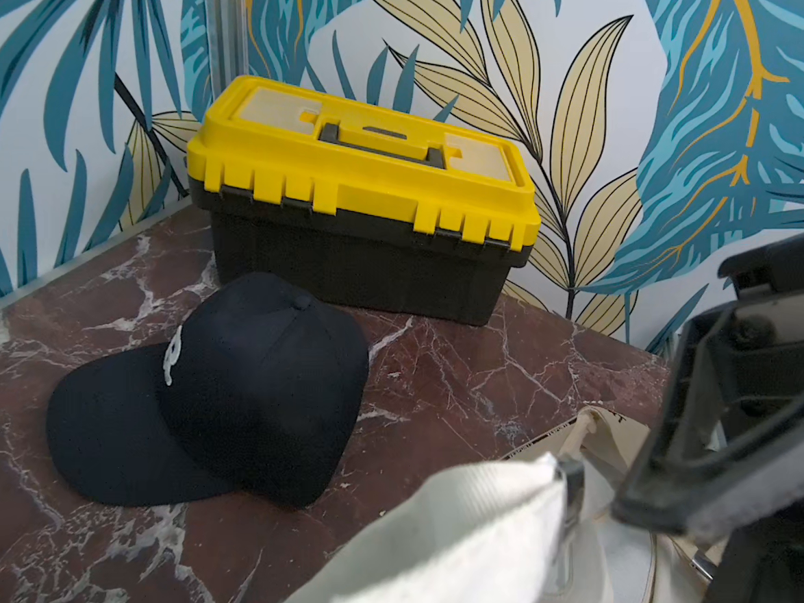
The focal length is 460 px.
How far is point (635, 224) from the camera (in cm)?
63.4
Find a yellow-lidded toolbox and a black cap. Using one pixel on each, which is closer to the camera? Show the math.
Yellow-lidded toolbox: at (379, 203), depth ≈ 46.5 cm
Black cap: at (224, 409), depth ≈ 34.0 cm
Comparison: 34.0 < 46.5
Closer: black cap
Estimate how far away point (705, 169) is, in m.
0.574
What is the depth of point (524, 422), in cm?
50.9
